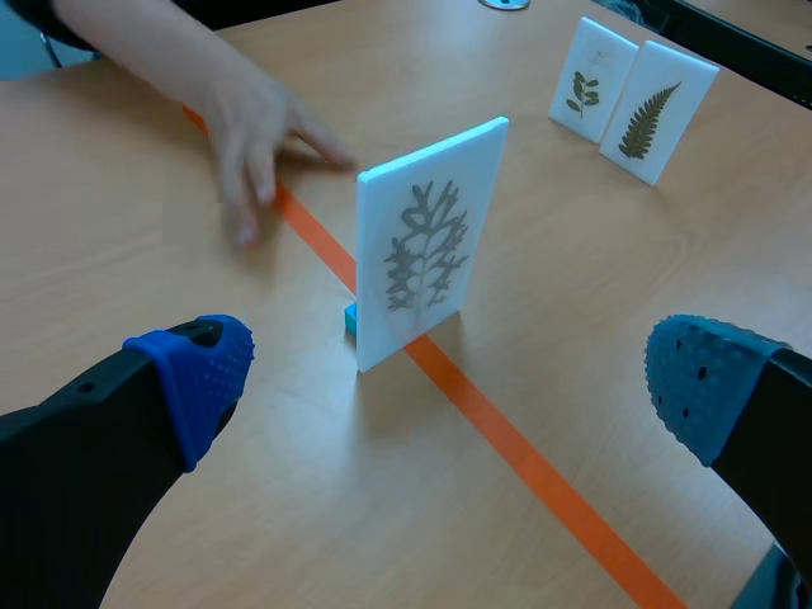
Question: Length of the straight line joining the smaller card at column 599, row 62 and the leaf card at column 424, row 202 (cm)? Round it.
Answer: approximately 33 cm

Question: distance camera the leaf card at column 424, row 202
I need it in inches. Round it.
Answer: approximately 10 in

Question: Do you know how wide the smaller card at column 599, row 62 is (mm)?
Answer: approximately 59 mm

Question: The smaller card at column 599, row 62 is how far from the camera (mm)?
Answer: approximately 461 mm

